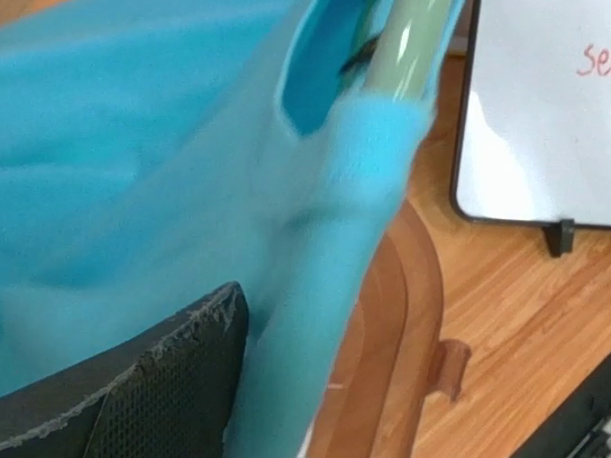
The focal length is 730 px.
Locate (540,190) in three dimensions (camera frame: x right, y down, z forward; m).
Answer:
(0.206, -0.034, 0.615)

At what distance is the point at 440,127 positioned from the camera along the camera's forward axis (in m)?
0.675

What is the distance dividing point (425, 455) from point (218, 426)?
17.17 inches

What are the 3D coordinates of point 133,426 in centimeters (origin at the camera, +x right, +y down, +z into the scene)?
(-2.2, 2.5, 10.1)

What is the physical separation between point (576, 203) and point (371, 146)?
54.9 cm

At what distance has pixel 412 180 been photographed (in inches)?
25.29

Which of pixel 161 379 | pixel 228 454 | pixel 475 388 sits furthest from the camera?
pixel 475 388

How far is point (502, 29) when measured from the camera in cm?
57.9

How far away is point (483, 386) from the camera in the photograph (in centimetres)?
57.3

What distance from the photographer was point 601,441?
22.62 inches

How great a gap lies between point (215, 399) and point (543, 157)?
533 millimetres

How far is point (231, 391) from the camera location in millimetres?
144

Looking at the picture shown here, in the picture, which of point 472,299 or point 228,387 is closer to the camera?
point 228,387

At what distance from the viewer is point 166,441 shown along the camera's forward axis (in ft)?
0.366

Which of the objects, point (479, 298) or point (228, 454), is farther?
point (479, 298)

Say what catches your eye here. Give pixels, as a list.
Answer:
- shirt (49, 170)

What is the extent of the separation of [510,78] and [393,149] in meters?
0.497

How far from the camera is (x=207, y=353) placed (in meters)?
0.129
